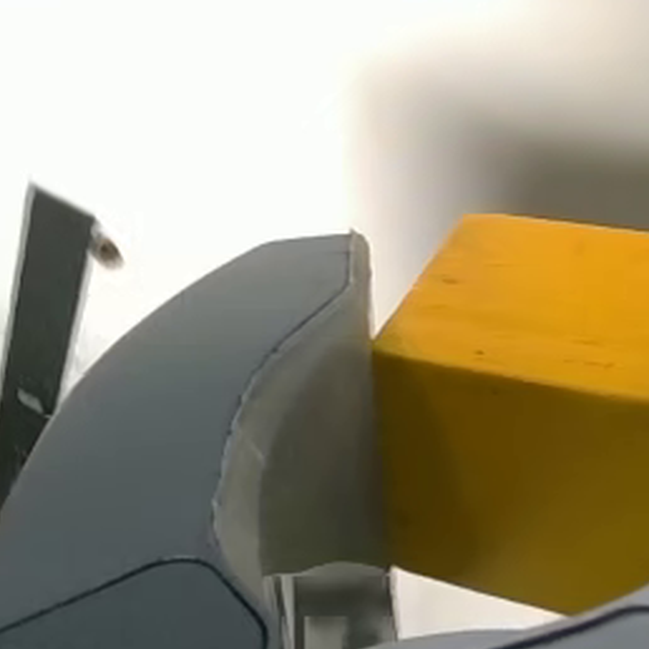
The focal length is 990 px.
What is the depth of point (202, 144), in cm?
23.5
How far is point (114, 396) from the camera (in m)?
0.094
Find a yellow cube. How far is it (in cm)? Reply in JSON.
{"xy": [544, 413], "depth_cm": 11.4}
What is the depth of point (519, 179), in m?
0.218
